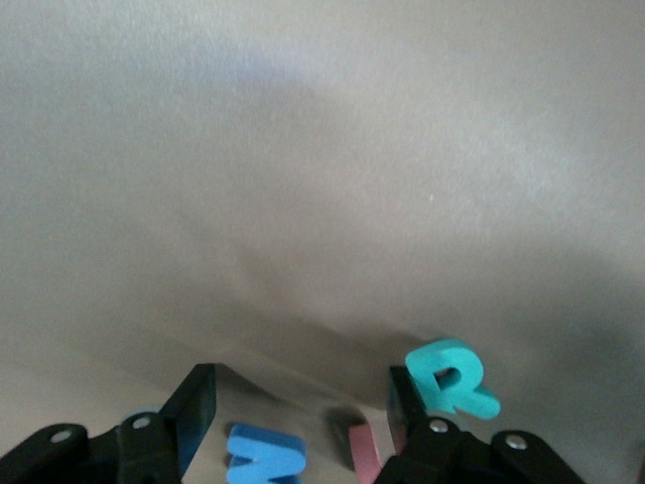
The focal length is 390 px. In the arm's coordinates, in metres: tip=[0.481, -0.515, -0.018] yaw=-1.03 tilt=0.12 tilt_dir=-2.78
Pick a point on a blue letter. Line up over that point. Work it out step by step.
Blue letter: pixel (264, 457)
Going straight down, the gripper lands at: (301, 394)
Offset right in the picture ~ -0.014 m
Offset up in the picture ~ -0.017 m
Picture right, in the arm's axes = (cos(yaw), sin(yaw)) = (cos(-1.03), sin(-1.03)) = (0.515, -0.857)
Picture up, in the arm's axes = (-sin(yaw), cos(yaw)) = (0.857, 0.515)
Move = offset right * picture right + offset up * picture up = -0.014 * (0.515, -0.857) + (-0.017) * (0.857, 0.515) = (-0.022, 0.003) m
Target = tip + move = (0.481, -0.515) + (-0.022, 0.003) = (0.459, -0.512) m
Length of the move = sqrt((-0.022)**2 + 0.003**2) = 0.022 m
Lined up before the move (within 0.02 m)? 0.022 >= 0.02, so no
